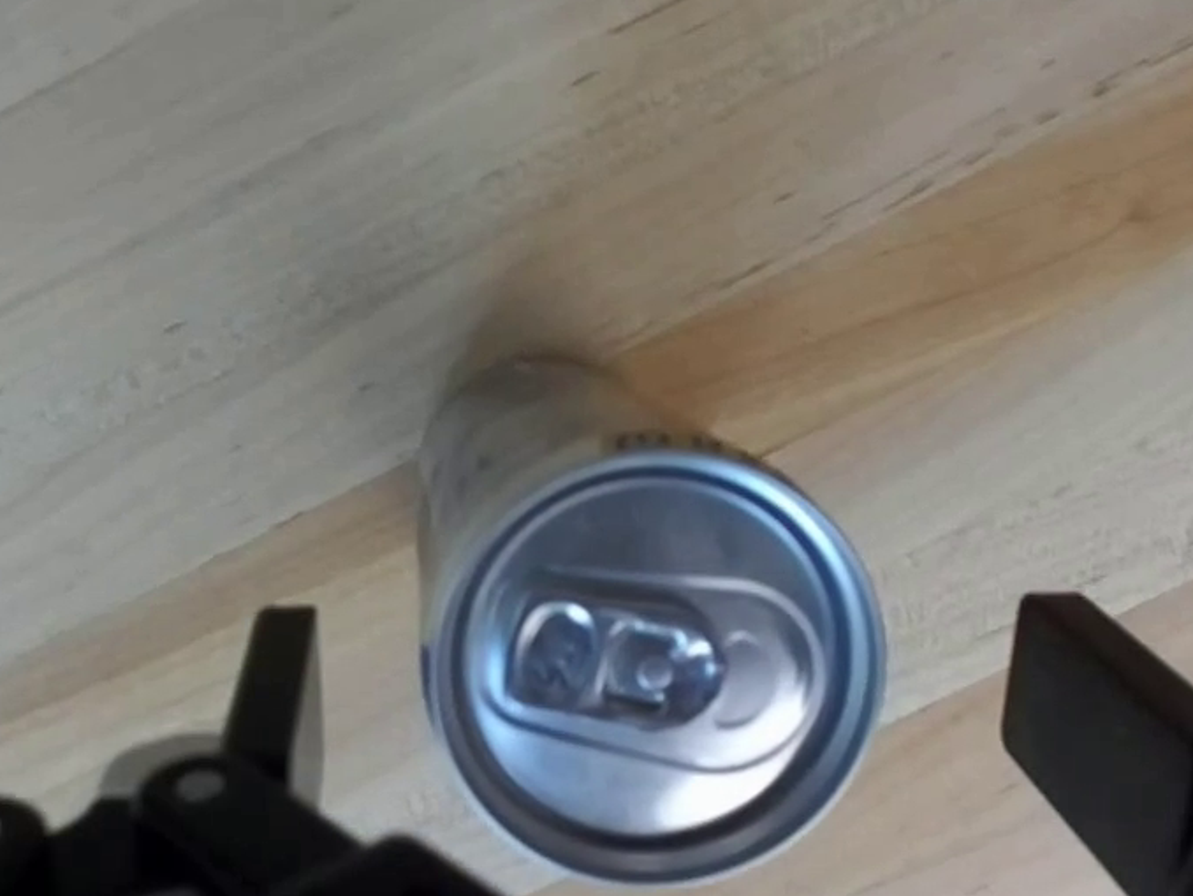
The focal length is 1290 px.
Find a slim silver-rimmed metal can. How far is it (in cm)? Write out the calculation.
Location: (657, 641)
Endpoints: (508, 835), (728, 445)
Size in pixels = √((728 − 508)² + (835 − 445)²) = 448 px
True size ≈ 5.3 cm
Depth = focal length × true size ÷ size in pixels = 1290 × 5.3 ÷ 448 = 15.3 cm
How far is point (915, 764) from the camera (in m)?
0.293
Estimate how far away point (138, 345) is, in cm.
27.1
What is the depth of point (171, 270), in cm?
26.8
